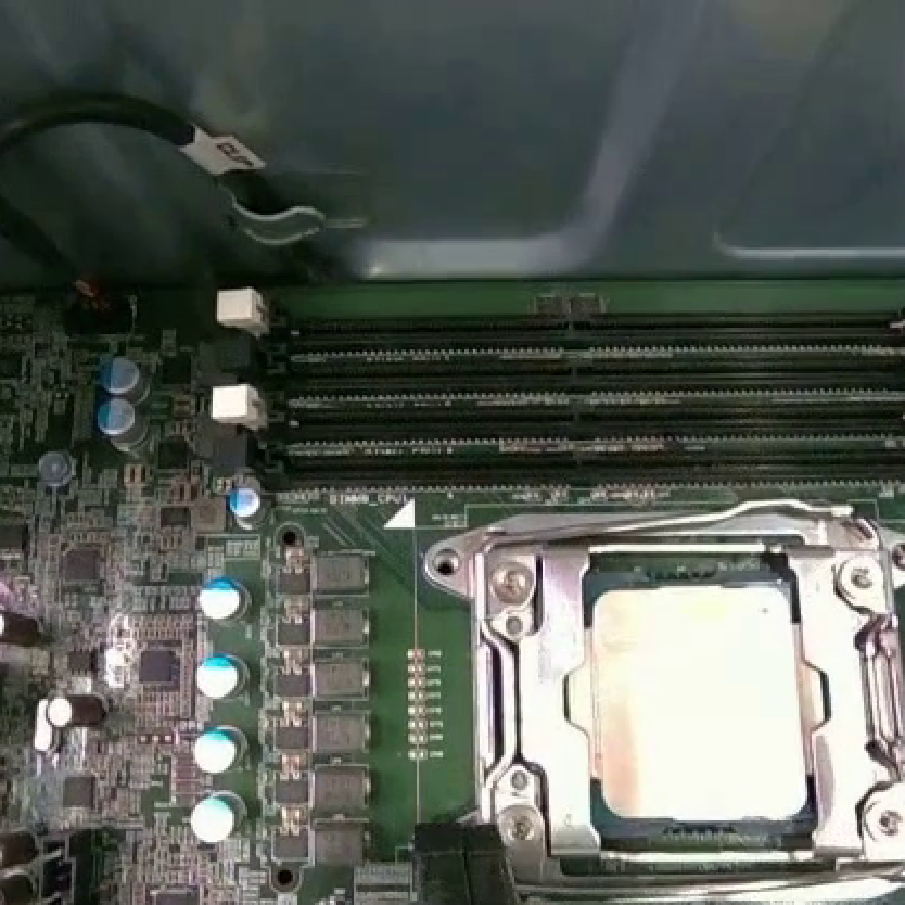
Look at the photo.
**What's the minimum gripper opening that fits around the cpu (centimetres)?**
4.0 cm.

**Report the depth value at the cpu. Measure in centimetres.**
16.3 cm.

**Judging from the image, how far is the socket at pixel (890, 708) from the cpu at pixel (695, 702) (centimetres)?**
3.9 cm.

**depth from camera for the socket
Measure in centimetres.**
16.5 cm.

